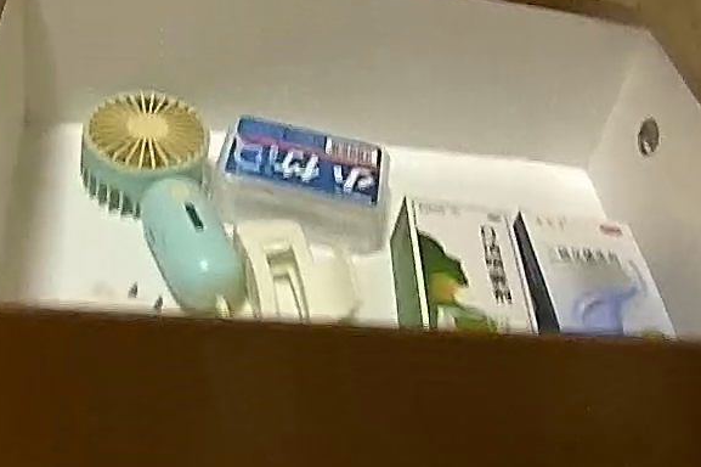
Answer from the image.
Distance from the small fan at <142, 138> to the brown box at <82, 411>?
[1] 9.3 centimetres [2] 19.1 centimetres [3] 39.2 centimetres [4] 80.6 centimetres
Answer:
2
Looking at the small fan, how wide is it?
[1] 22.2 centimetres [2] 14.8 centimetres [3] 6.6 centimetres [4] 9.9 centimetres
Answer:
3
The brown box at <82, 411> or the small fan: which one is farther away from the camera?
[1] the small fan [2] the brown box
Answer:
1
